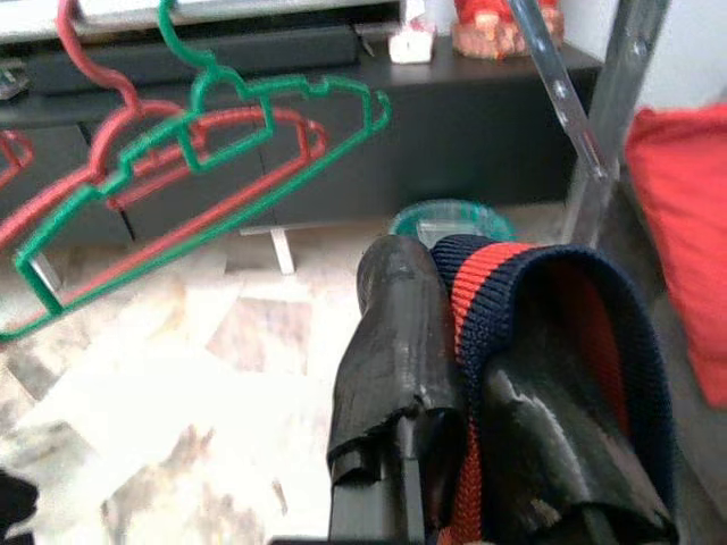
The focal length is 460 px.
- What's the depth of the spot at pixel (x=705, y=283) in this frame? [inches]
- I'd say 20.6 inches.
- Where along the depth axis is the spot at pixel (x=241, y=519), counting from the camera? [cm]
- Its depth is about 81.9 centimeters.
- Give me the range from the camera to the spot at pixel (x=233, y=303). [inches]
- Somewhere near 49.4 inches.
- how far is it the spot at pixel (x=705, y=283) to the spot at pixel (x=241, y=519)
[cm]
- Close to 80.9 centimeters.
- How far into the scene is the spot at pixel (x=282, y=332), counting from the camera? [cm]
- Around 116.1 centimeters.
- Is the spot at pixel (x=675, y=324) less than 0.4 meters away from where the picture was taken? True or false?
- false
